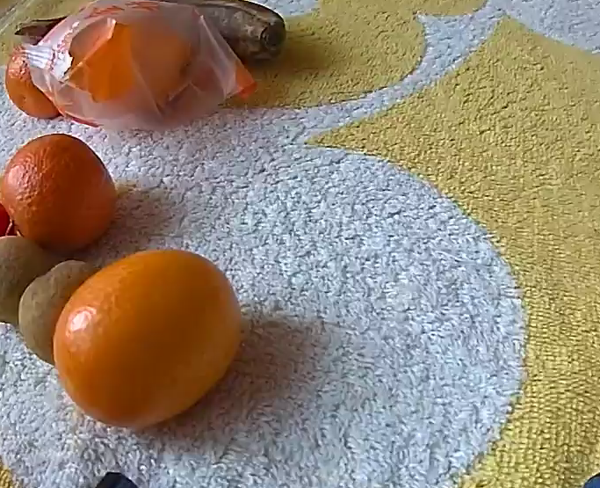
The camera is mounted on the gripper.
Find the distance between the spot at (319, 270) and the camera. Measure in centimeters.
I'd say 14.9 cm.
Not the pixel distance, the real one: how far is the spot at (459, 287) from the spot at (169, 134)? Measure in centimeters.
~12.8 cm
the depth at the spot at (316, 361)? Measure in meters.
Close to 0.129 m.
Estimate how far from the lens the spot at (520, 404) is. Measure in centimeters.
Close to 11.3 cm.
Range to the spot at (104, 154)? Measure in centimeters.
20.4 cm.
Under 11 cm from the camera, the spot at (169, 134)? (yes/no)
No
